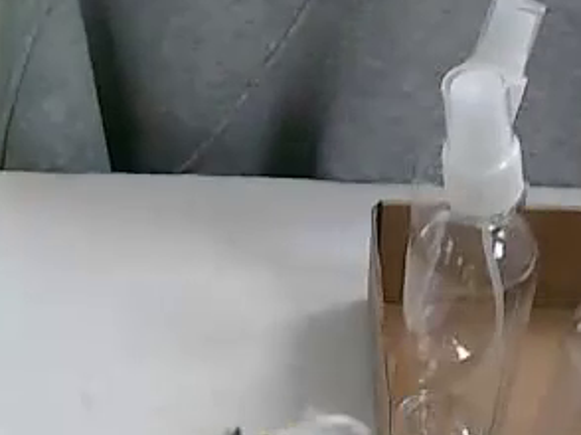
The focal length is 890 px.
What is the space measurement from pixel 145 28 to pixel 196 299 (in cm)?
16.9

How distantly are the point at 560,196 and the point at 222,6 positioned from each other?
0.200 m

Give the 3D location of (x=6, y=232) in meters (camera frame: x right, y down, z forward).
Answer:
(-0.134, 0.007, 0.427)

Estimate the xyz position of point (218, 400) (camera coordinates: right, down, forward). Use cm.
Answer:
(-2.7, 6.9, 33.6)

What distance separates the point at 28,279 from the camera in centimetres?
39.7

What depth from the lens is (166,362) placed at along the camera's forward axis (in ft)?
1.160

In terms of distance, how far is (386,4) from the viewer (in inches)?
17.38

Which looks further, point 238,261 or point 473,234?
point 238,261

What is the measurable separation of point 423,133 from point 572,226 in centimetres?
12.2

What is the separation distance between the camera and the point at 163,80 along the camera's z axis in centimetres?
49.4

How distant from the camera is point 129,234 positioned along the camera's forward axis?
0.428 meters

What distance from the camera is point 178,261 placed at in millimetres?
409

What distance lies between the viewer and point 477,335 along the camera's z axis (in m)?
0.282

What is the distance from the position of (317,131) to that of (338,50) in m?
0.049

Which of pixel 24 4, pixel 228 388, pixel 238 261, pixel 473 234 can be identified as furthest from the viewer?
pixel 24 4

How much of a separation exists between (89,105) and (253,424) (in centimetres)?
23.6

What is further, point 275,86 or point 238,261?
point 275,86

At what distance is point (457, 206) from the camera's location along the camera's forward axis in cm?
26.3

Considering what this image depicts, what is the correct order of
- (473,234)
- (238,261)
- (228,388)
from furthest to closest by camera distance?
(238,261), (228,388), (473,234)

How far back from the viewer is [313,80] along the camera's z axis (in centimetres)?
47.8

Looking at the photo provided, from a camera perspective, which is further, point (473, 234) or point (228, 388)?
point (228, 388)

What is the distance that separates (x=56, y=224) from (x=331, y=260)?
0.440 feet

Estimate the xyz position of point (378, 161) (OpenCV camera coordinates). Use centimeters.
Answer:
(4.8, -3.0, 48.4)
